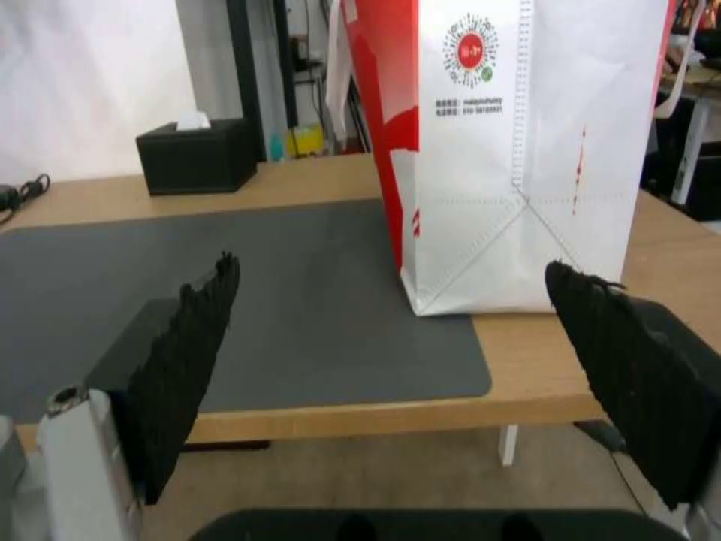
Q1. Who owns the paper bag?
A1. Can't tell from the photo.

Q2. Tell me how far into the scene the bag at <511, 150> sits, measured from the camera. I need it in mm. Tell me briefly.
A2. 336 millimeters.

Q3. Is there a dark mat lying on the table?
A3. Yes, a dark gray mat lies on the table.

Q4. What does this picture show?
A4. A robot gripper's two black fingers are open in front of a wooden table that holds a gray mat, a black tissue box and a red and white paper bag.

